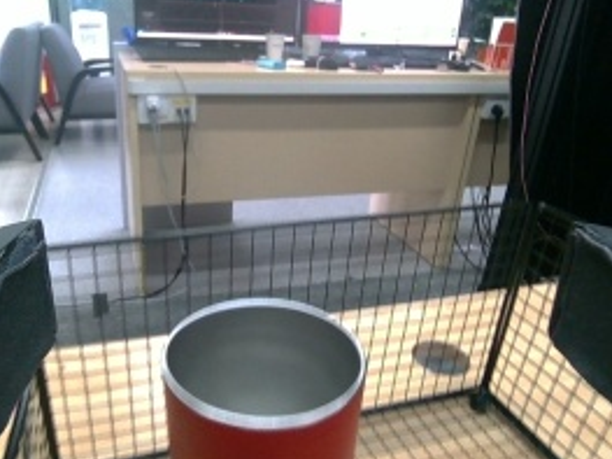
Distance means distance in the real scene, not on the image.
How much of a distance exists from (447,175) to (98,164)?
1.82 meters

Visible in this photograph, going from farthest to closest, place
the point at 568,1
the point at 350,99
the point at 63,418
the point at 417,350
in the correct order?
the point at 350,99 > the point at 568,1 > the point at 417,350 > the point at 63,418

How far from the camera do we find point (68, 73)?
3.03 metres

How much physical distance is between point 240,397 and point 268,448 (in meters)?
0.07

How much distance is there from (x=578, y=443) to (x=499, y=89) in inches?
64.19

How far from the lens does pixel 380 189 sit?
184.5 centimetres

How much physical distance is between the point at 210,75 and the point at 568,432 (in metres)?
1.31

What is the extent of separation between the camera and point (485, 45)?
2.01 metres

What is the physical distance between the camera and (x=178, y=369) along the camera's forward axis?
0.22 m

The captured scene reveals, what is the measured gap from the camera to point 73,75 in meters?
3.04

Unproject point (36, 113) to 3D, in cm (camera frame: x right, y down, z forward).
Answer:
(-168.9, -73.0, 298.5)

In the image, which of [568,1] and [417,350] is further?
[568,1]

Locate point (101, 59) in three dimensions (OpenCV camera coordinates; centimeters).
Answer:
(-138.3, -114.9, 327.2)

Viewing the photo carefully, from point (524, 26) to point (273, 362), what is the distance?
1406 millimetres

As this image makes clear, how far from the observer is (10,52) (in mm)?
2759

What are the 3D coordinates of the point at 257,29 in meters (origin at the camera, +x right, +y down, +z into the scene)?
(-0.173, -0.694, 1.743)

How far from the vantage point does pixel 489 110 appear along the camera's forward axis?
182.6cm

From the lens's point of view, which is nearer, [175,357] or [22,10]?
[175,357]

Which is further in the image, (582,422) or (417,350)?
(417,350)

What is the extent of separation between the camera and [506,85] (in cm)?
182.3

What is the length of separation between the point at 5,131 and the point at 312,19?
6.435ft

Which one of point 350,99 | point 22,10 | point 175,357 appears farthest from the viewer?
point 22,10

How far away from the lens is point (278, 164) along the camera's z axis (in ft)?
5.43
